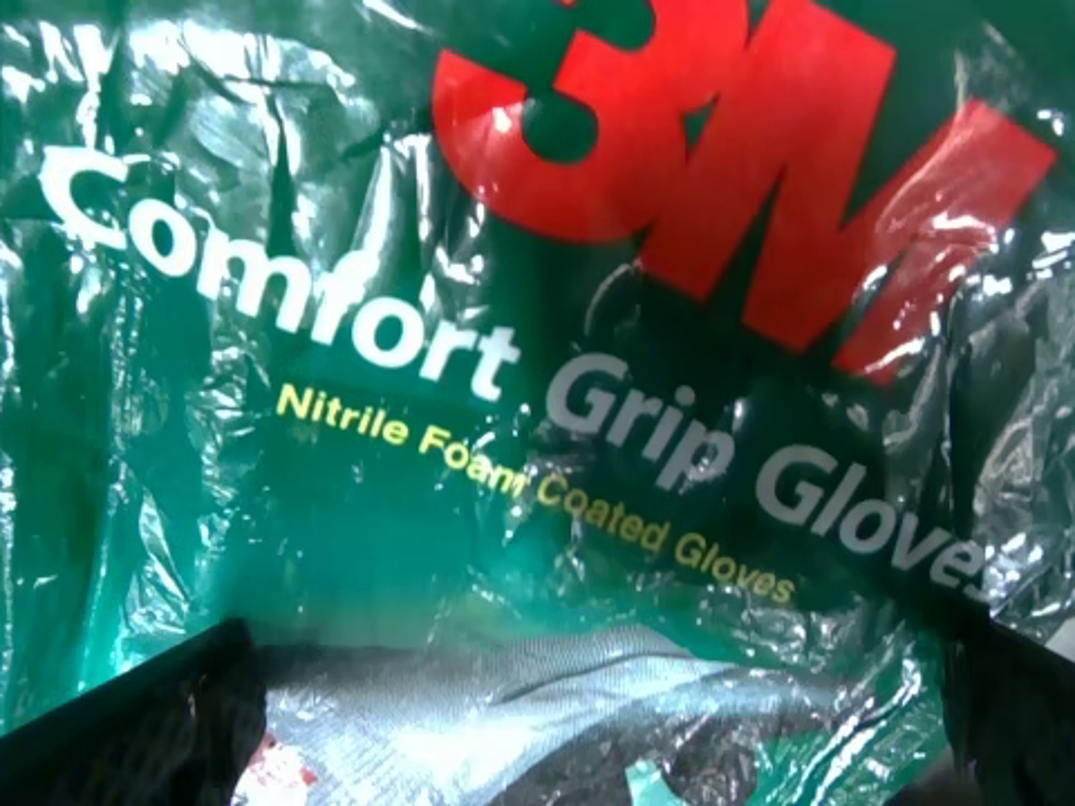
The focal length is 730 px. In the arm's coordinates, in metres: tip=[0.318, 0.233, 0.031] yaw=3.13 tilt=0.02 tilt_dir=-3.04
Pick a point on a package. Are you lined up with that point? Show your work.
Package: at (605, 354)
Going straight down, the gripper lands at: (608, 662)
Offset right in the picture: about 0.000 m
Offset up in the picture: about 0.041 m
Picture right, in the arm's axes = (cos(yaw), sin(yaw)) = (cos(3.13), sin(3.13)) = (-1.000, 0.012)
Picture up, in the arm's axes = (-sin(yaw), cos(yaw)) = (-0.012, -1.000)
Move = offset right * picture right + offset up * picture up = 0.000 * (-1.000, 0.012) + 0.041 * (-0.012, -1.000) = (0.000, -0.041) m
New position = tip + move = (0.318, 0.233) + (0.000, -0.041) = (0.318, 0.192) m
Length of the move = sqrt(0.000^2 + (-0.041)^2) = 0.041 m
Lined up (within 0.02 m)? 0.041 >= 0.02, so no
